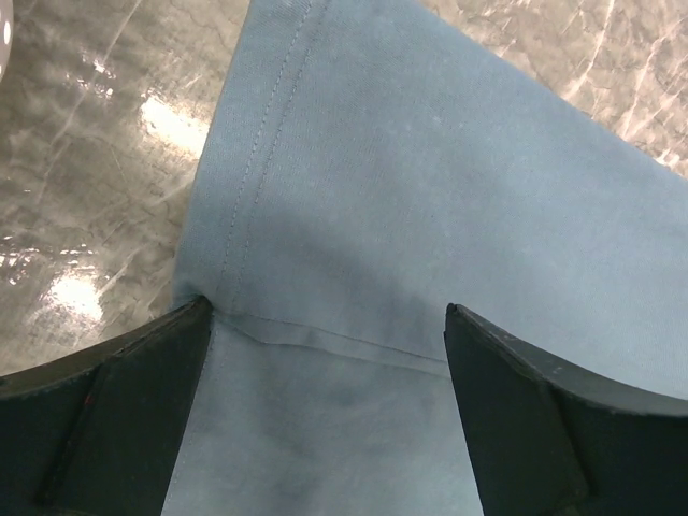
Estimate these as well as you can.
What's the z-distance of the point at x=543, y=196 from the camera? approx. 195 mm
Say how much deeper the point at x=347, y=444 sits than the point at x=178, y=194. approx. 35 mm
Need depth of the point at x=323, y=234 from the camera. approx. 163 mm
